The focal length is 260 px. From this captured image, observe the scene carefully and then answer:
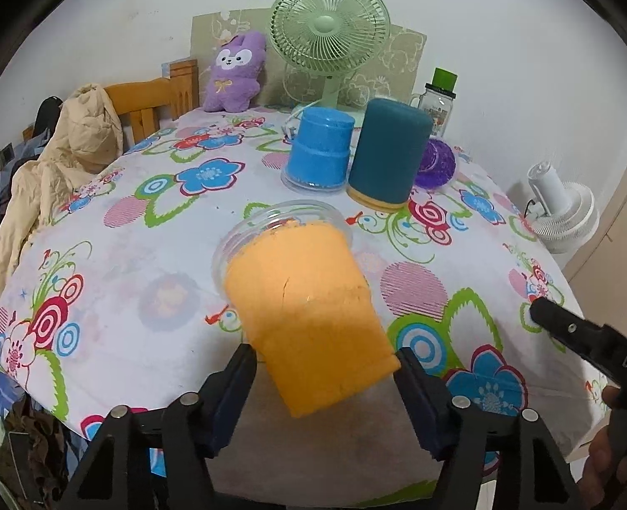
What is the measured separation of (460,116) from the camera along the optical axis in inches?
22.56

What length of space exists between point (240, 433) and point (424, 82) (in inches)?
30.47

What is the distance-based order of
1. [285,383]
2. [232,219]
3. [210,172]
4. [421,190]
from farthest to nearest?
[421,190]
[210,172]
[232,219]
[285,383]

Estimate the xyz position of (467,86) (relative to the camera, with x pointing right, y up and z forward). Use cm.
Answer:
(41.5, 48.5, 50.7)

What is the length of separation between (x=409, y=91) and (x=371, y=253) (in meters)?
0.595

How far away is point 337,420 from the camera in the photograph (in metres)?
0.114

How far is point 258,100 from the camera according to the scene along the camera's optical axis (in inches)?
23.61

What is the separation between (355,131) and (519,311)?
437 mm

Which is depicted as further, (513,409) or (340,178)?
(340,178)

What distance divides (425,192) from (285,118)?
0.346 metres

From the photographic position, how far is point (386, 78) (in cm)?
53.7

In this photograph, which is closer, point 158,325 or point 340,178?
point 158,325

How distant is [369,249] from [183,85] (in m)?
0.672

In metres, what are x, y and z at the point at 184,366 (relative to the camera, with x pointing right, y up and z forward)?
(-0.075, -0.062, 0.125)

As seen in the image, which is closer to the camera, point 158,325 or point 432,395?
point 432,395

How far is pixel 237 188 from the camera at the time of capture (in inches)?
10.36

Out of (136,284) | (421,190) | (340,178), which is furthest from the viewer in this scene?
(421,190)

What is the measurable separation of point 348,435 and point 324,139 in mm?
239

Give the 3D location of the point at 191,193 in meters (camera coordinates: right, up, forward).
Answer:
(-0.131, 0.068, 0.250)

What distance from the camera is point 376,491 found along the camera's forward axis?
8.4 centimetres

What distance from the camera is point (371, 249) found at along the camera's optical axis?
8.41 inches

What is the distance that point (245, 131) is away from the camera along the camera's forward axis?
41.3 cm

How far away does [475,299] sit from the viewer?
0.611 ft
